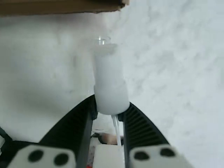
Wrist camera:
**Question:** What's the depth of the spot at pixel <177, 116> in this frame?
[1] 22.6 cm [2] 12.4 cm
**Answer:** 1

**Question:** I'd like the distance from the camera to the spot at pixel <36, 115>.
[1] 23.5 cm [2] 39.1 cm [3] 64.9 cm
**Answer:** 1

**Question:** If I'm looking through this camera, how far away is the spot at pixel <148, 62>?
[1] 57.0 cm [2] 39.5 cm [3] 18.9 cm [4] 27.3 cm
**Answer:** 3

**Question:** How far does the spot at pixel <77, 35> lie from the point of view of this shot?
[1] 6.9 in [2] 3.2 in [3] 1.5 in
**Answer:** 1

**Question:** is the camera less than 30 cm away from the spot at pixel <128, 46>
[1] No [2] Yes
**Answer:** 2

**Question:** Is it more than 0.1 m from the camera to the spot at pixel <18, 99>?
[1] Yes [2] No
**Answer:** 1

